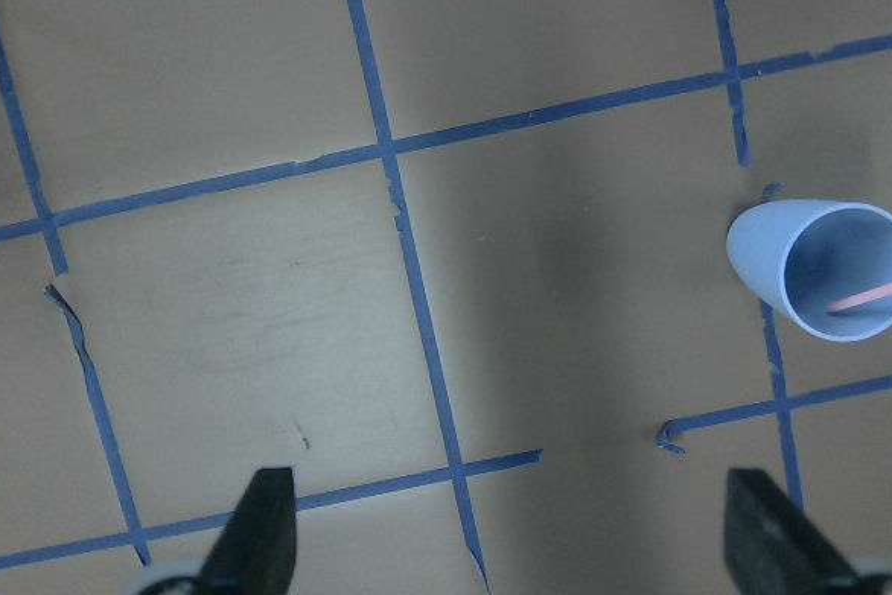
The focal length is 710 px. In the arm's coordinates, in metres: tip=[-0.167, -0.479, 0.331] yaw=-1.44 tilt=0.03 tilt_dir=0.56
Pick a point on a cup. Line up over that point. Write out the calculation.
Cup: pixel (818, 274)
Spot straight below the gripper: (478, 273)
Offset right in the image: about 0.229 m
Offset up in the image: about -0.003 m
Image right, in the arm's axes = (cos(yaw), sin(yaw)) = (cos(-1.44), sin(-1.44)) = (0.130, -0.991)
Image up, in the arm's axes = (-sin(yaw), cos(yaw)) = (0.991, 0.130)
Move = offset right * image right + offset up * image up = 0.229 * (0.130, -0.991) + (-0.003) * (0.991, 0.130) = (0.027, -0.227) m
New position = tip + move = (-0.167, -0.479) + (0.027, -0.227) = (-0.140, -0.706) m
Length of the move = sqrt(0.027^2 + (-0.227)^2) = 0.229 m
Lined up to begin with (within 0.02 m)? 0.229 >= 0.02, so no
